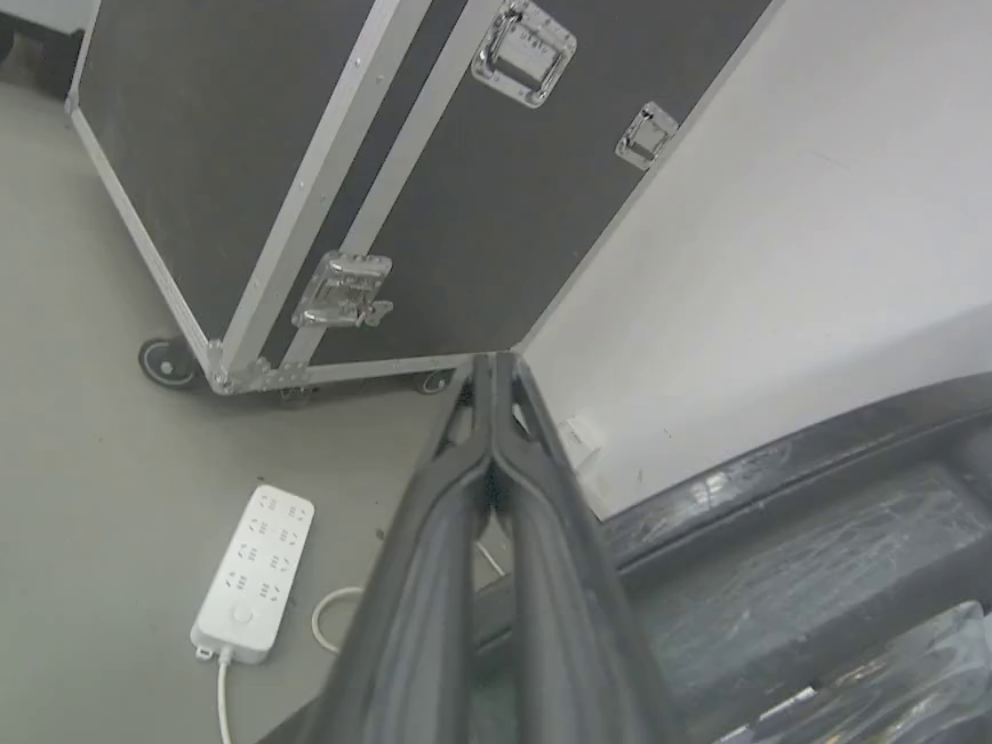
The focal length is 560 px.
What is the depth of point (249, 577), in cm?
73.9
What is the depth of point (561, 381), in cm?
128.3
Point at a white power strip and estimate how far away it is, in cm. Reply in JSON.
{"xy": [252, 572], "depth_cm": 74.9}
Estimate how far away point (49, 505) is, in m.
0.709
